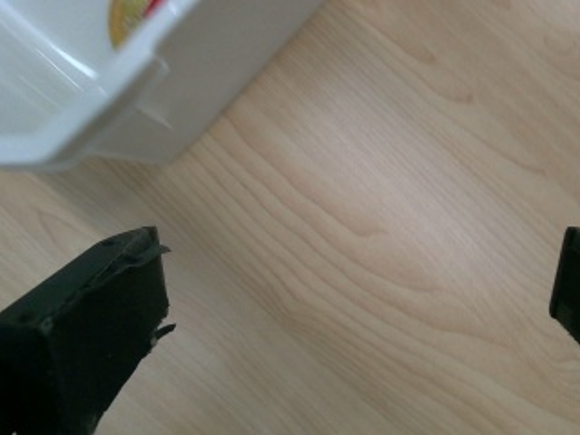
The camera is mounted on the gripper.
In the real scene, point (504,46) and point (432,26) are separated by 0.047 m, point to point.
The camera sees point (504,46) at a depth of 0.230 m.
The camera depth at point (236,102) is 0.232 m.
A straight line from point (388,341) to point (236,102) would be 0.170 m long.
Point (432,26) has a depth from the camera of 0.230 m.
